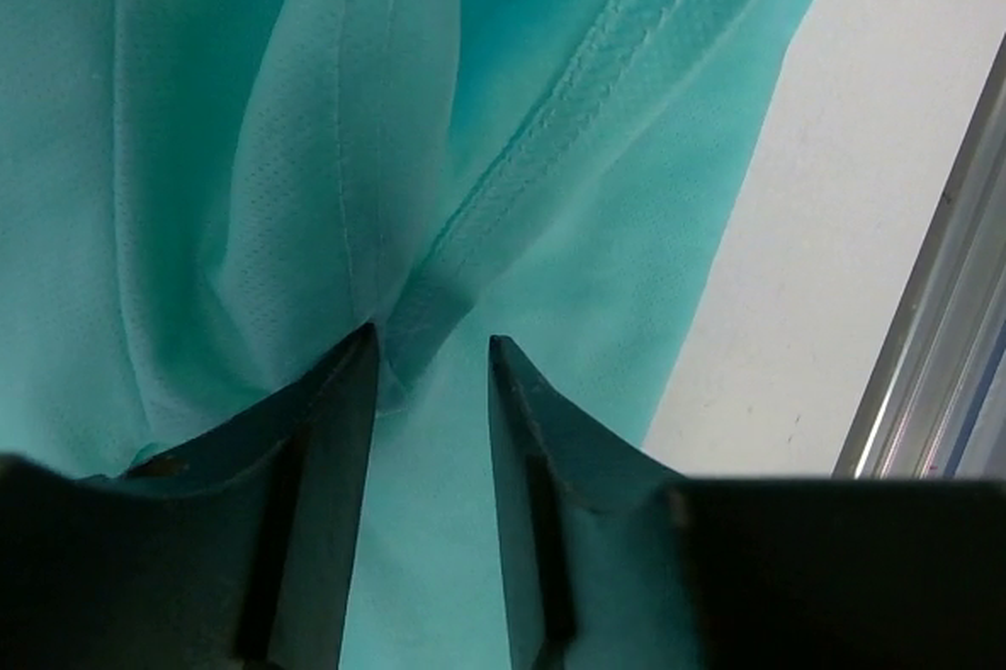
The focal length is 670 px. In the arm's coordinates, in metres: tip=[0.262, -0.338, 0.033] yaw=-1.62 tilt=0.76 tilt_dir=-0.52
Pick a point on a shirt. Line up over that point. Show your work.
Shirt: pixel (345, 160)
Where the gripper would land: (421, 334)
Gap right in the image ≈ -0.018 m
Gap up in the image ≈ 0.041 m
Image right, in the arm's axes = (cos(yaw), sin(yaw)) = (cos(-1.62), sin(-1.62)) = (-0.049, -0.999)
Image up, in the arm's axes = (-sin(yaw), cos(yaw)) = (0.999, -0.049)
Move = gap right · image right + gap up · image up = -0.018 · (-0.049, -0.999) + 0.041 · (0.999, -0.049) = (0.042, 0.016) m
Target = tip + move = (0.262, -0.338) + (0.042, 0.016) = (0.304, -0.322) m
Distance to move = √(0.042² + 0.016²) = 0.045 m
Lined up before the move (within 0.02 m)? 0.045 ≥ 0.02, so no
